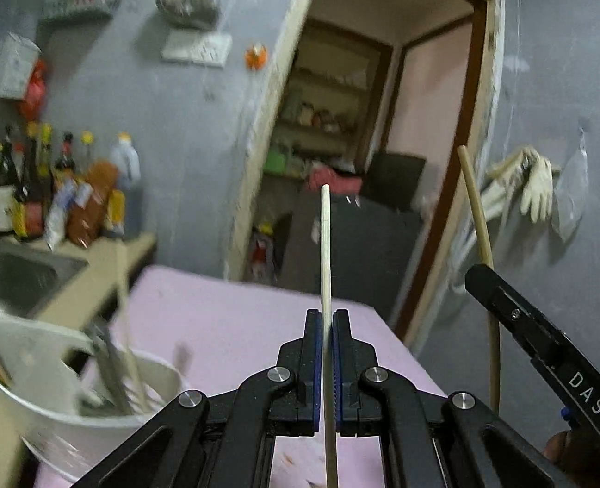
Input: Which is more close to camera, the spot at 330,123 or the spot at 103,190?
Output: The spot at 103,190
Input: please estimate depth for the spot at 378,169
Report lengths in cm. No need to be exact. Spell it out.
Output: One hundred fifty-seven centimetres
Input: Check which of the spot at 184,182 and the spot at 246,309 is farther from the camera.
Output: The spot at 184,182
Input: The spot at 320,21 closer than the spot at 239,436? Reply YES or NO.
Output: NO
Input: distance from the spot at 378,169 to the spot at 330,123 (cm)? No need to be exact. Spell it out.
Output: Sixty-five centimetres
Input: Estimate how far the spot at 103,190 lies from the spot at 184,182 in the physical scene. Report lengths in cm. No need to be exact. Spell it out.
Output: Twenty-two centimetres
